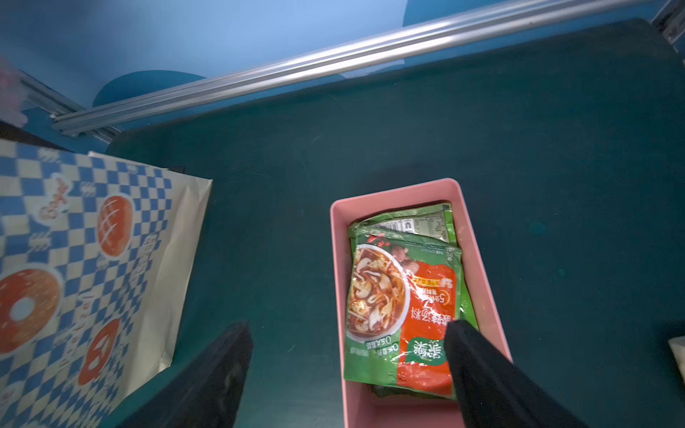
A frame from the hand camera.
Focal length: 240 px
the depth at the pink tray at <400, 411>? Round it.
27 centimeters

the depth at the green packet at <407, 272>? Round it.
29 centimeters

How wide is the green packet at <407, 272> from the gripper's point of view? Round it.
13 centimeters

